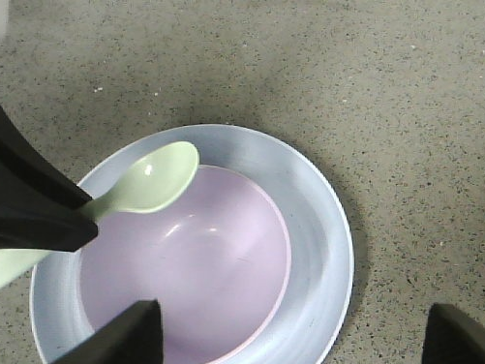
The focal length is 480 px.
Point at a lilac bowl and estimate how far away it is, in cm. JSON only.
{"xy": [210, 256], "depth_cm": 35.1}
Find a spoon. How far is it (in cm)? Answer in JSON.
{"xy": [158, 178], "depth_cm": 25.6}
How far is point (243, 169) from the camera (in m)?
0.378
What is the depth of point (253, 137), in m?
0.371
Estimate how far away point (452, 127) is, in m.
0.394
